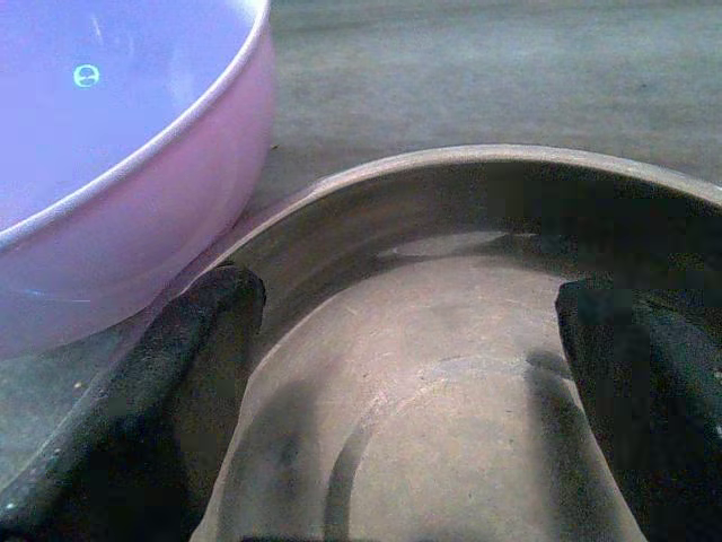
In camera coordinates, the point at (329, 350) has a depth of 11.9 cm.
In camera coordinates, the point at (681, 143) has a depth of 15.1 cm.
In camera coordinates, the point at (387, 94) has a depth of 18.3 cm.
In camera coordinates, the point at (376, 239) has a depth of 12.5 cm.
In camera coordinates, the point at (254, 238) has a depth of 10.9 cm.
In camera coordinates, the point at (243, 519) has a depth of 9.7 cm.
